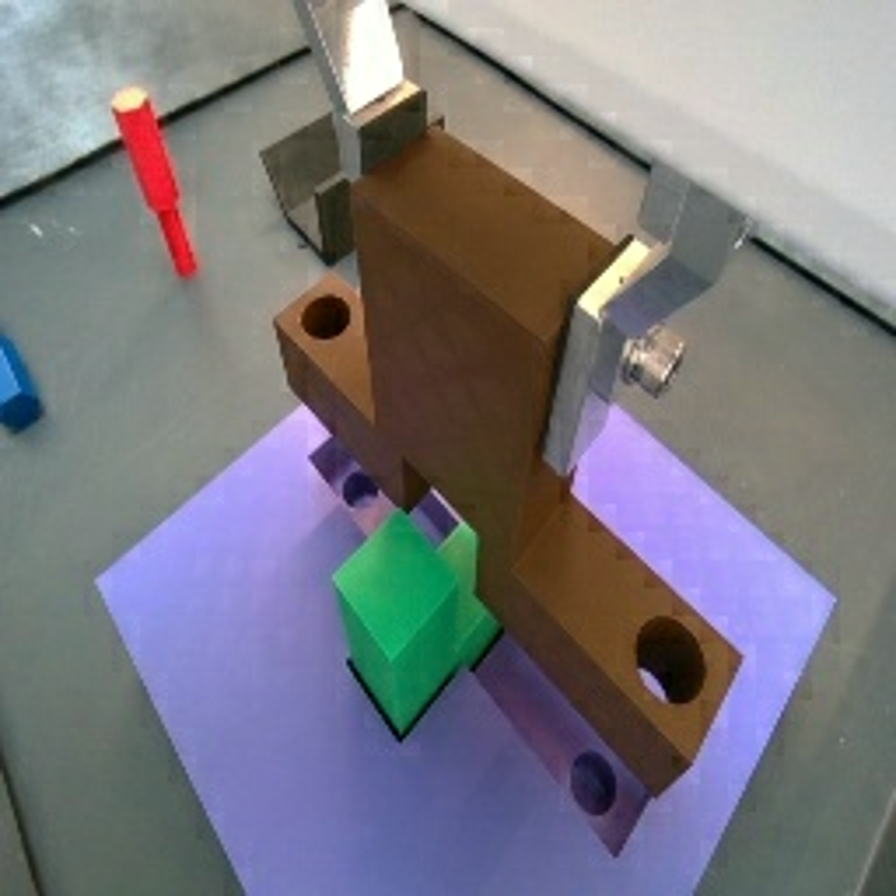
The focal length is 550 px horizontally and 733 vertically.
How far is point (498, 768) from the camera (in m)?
0.204
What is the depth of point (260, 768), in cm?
20.3
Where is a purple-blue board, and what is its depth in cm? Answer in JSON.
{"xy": [229, 617], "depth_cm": 23.1}
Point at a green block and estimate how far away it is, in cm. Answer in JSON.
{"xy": [397, 596], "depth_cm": 17.9}
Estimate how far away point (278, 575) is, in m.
0.240
